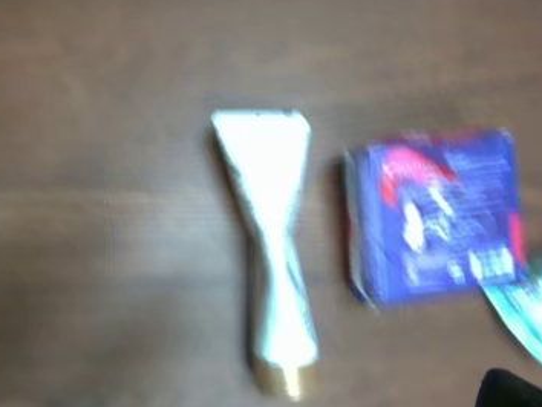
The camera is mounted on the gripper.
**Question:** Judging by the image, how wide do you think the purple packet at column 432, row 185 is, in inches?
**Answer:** Looks like 5 inches.

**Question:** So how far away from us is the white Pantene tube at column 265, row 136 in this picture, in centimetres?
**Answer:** About 38 centimetres.

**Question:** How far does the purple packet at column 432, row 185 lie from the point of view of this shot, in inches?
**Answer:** Estimated at 14 inches.

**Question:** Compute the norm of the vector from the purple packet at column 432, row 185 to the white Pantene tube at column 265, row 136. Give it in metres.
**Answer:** Somewhere around 0.13 metres.

